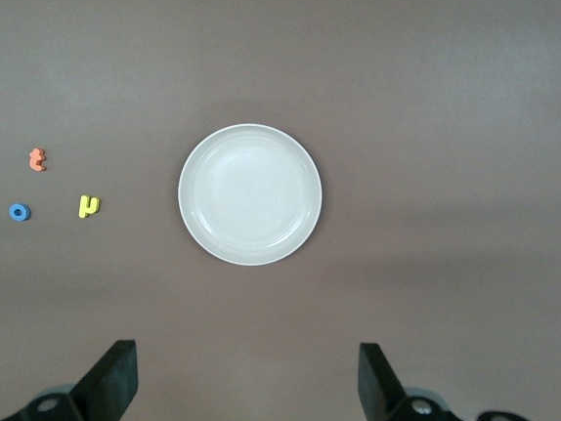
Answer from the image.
> What's the distance from my viewpoint to point column 539, row 50? A rough figure will do.
512 millimetres
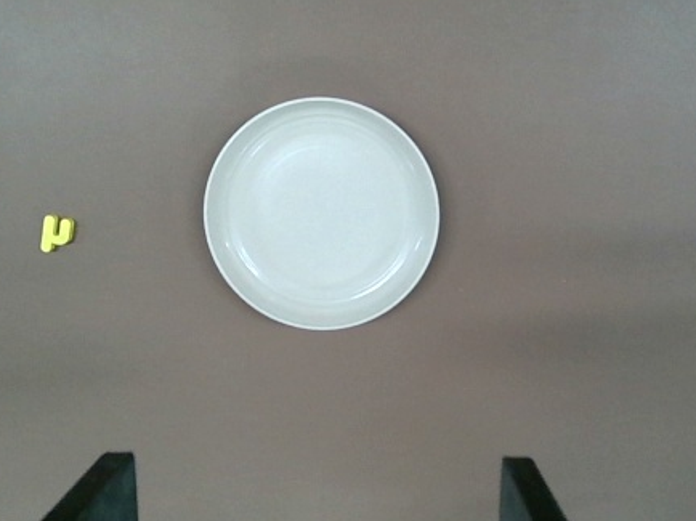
> What's the distance from my viewpoint to point column 513, row 197? A rough figure will do.
537 millimetres
